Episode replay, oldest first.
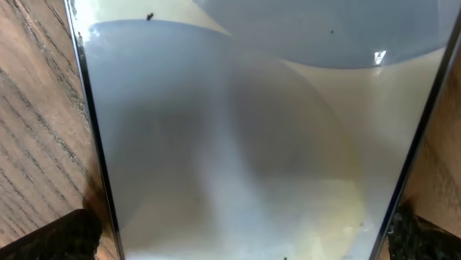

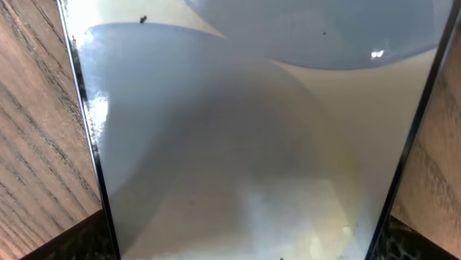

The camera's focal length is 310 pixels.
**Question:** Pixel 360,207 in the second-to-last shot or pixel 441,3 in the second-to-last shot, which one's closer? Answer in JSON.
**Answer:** {"estimate": "pixel 441,3 in the second-to-last shot"}

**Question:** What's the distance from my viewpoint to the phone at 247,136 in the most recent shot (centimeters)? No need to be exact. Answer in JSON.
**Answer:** {"estimate_cm": 7}

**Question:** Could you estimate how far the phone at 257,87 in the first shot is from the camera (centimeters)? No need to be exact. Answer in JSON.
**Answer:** {"estimate_cm": 7}

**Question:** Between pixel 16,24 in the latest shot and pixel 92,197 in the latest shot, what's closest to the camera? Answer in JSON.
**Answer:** {"estimate": "pixel 16,24 in the latest shot"}

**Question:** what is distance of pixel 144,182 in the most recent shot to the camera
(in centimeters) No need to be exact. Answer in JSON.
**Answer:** {"estimate_cm": 8}

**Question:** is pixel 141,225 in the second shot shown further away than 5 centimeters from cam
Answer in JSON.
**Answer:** {"estimate": true}

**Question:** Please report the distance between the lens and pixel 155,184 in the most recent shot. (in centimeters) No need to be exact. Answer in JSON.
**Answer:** {"estimate_cm": 8}

